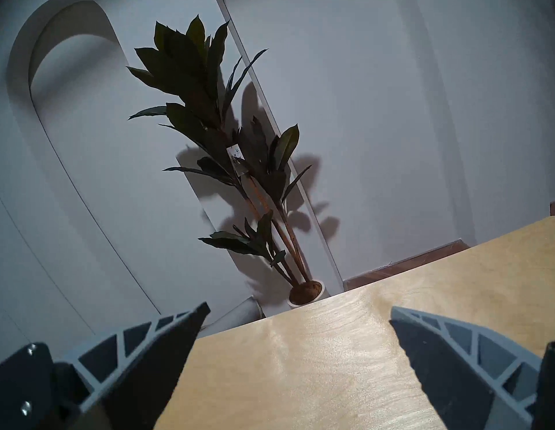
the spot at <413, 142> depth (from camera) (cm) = 144
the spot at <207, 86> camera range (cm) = 106
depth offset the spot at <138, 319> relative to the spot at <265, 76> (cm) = 36
